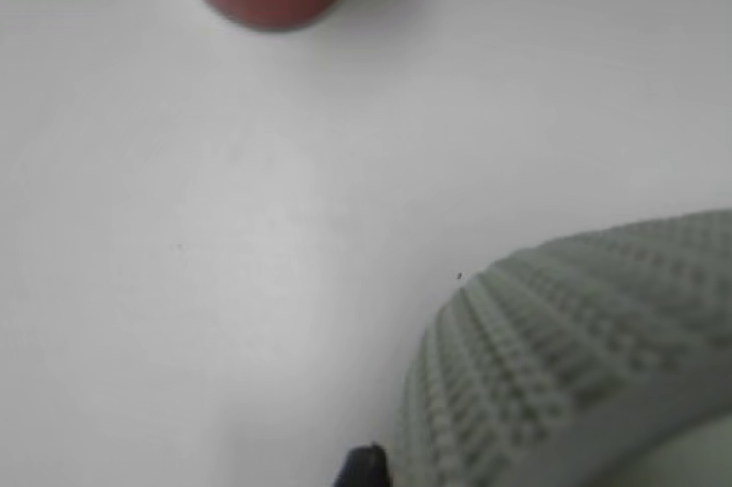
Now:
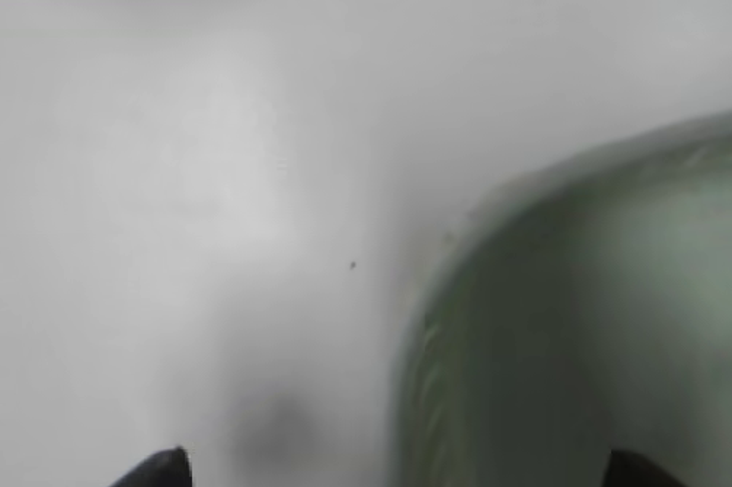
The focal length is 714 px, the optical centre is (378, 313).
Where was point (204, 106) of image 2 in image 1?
[350, 127]
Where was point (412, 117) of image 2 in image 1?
[512, 148]
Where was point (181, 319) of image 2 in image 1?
[309, 294]
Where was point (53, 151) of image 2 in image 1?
[230, 151]
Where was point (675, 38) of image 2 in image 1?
[727, 104]
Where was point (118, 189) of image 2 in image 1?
[275, 185]
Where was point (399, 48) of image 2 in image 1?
[506, 94]
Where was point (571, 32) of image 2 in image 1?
[643, 93]
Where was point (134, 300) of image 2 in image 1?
[274, 275]
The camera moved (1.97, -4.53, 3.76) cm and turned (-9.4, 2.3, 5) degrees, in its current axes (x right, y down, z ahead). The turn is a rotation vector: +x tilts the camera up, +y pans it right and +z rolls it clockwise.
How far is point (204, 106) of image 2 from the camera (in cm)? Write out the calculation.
In image 1: (350, 127)
Lens distortion: small
Without the rotation = (350, 127) rotated by (9.4, -2.3, -5) degrees = (296, -1)
Shift in y = -1 - 106 = -107 px
Pixels from centre = -1 - 313 = -314 px
Depth = (focal length * move down - pixels from centre * move ahead) / shift = (714 * (-4.53) - (-314) * 3.76) / (-107) = (-3234.42 - (-1180.64)) / (-107) = -2053.78 / (-107) = 19.2 cm
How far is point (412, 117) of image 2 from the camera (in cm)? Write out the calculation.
In image 1: (512, 148)
Lens distortion: small
Without the rotation = (512, 148) rotated by (9.4, -2.3, -5) degrees = (468, 10)
Shift in y = 10 - 117 = -107 px
Pixels from centre = 10 - 313 = -303 px
Depth = (focal length * move down - pixels from centre * move ahead) / shift = (714 * (-4.53) - (-303) * 3.76) / (-107) = (-3234.42 - (-1139.28)) / (-107) = -2095.14 / (-107) = 19.6 cm
